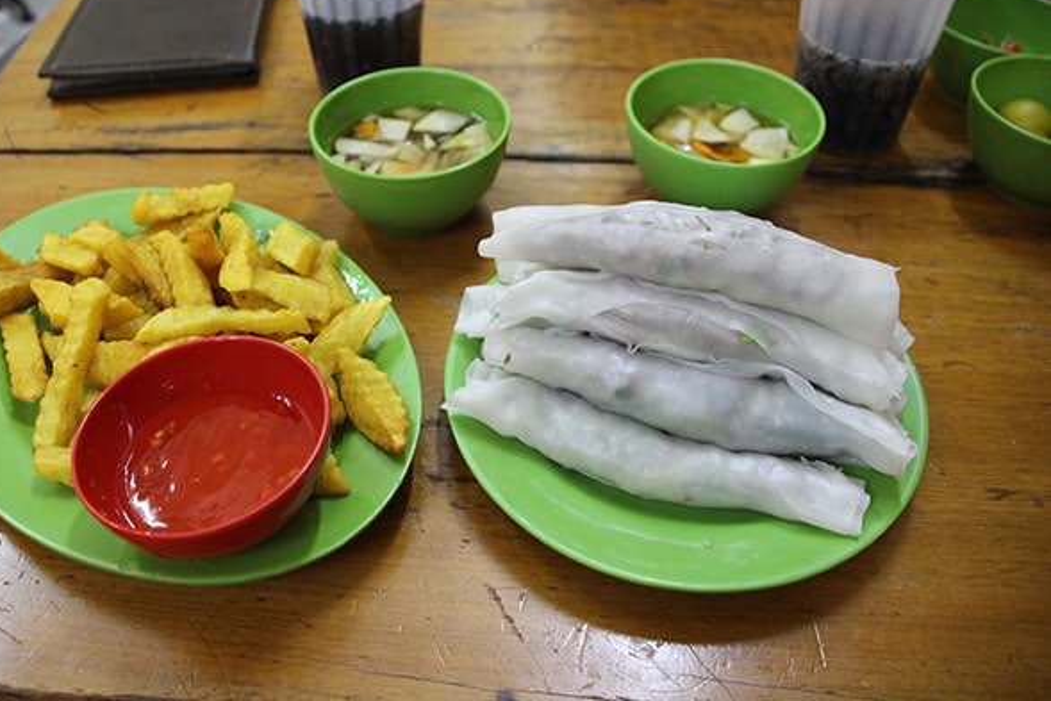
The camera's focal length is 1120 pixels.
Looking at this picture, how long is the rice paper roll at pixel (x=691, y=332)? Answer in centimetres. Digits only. 17.7
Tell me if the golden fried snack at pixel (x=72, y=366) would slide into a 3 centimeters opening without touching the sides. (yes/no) Yes
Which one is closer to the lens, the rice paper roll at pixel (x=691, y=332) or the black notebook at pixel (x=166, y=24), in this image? rice paper roll
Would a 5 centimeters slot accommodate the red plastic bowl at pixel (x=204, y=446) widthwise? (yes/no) No
